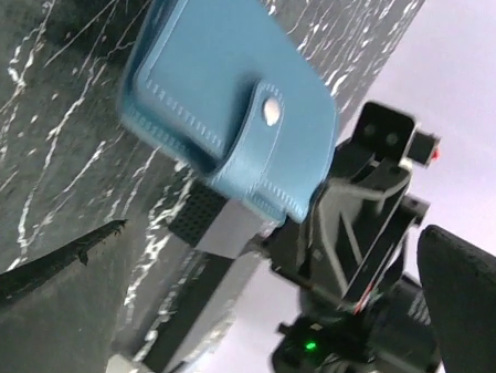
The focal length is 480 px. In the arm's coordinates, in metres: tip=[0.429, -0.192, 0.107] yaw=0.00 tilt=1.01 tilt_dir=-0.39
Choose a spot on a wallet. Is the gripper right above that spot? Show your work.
Wallet: pixel (225, 99)
Going straight down, the gripper lands at: (60, 87)
Error right in the image ≈ 0.029 m
Error up in the image ≈ 0.000 m
Image right, in the arm's axes = (cos(yaw), sin(yaw)) = (cos(0.00), sin(0.00)) = (1.000, 0.000)
Image up, in the arm's axes = (-sin(yaw), cos(yaw)) = (0.000, 1.000)
Move = error right × image right + error up × image up = 0.029 × (1.000, 0.000) + 0.000 × (0.000, 1.000) = (0.029, 0.000) m
New position = tip + move = (0.429, -0.192) + (0.029, 0.000) = (0.458, -0.192) m
Length of the move = √(0.029² + 0.000²) = 0.029 m
Lined up (within 0.02 m)? 0.029 ≥ 0.02, so no
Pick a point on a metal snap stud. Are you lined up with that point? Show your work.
Metal snap stud: pixel (271, 104)
Going straight down, the gripper lands at: (60, 87)
Error right in the image ≈ 0.042 m
Error up in the image ≈ -0.013 m
Image right, in the arm's axes = (cos(yaw), sin(yaw)) = (cos(0.00), sin(0.00)) = (1.000, 0.000)
Image up, in the arm's axes = (-sin(yaw), cos(yaw)) = (0.000, 1.000)
Move = error right × image right + error up × image up = 0.042 × (1.000, 0.000) + (-0.013) × (0.000, 1.000) = (0.042, -0.013) m
New position = tip + move = (0.429, -0.192) + (0.042, -0.013) = (0.471, -0.205) m
Length of the move = √(0.042² + (-0.013)²) = 0.044 m
Lined up (within 0.02 m)? 0.044 ≥ 0.02, so no
